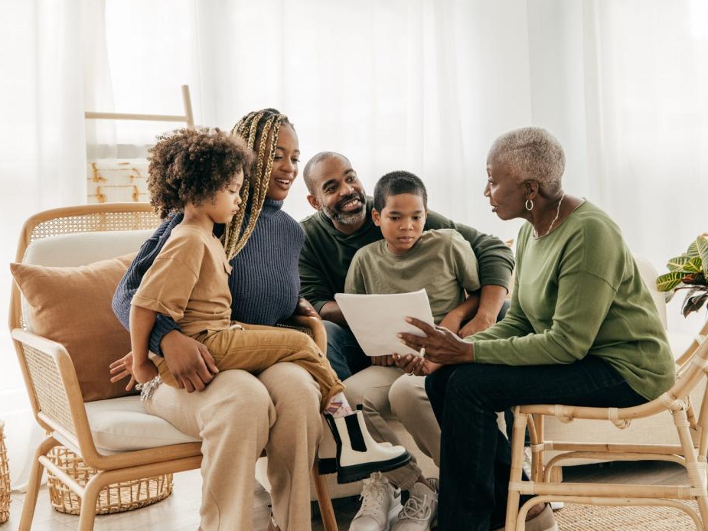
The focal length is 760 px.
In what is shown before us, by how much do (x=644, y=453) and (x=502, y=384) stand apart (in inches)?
15.7

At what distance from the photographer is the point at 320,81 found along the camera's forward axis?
319 cm

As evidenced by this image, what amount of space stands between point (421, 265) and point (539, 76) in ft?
6.99

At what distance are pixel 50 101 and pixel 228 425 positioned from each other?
1.56 metres

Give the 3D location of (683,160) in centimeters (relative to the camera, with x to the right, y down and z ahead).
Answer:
(144, -46, 329)

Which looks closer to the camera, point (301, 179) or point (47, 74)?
point (47, 74)

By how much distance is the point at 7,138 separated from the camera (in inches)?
97.1

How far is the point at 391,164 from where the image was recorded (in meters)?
3.43

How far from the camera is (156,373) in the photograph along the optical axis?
1.61m

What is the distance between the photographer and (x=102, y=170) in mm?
2645

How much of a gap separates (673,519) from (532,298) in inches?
30.3

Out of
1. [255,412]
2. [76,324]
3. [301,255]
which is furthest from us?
[301,255]

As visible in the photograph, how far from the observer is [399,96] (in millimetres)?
3423

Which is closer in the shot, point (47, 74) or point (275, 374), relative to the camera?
point (275, 374)

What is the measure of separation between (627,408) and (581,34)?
2.68 m

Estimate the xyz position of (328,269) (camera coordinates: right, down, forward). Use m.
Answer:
(-0.08, 0.01, 2.31)

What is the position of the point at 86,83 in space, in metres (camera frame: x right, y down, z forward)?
(-0.94, -0.64, 2.66)

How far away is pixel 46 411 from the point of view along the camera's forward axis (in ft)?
5.90

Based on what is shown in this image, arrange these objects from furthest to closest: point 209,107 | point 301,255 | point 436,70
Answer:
1. point 436,70
2. point 209,107
3. point 301,255

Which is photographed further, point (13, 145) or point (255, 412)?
point (13, 145)

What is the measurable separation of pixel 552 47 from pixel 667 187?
0.96 m

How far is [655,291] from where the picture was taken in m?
2.45

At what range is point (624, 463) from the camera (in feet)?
7.76
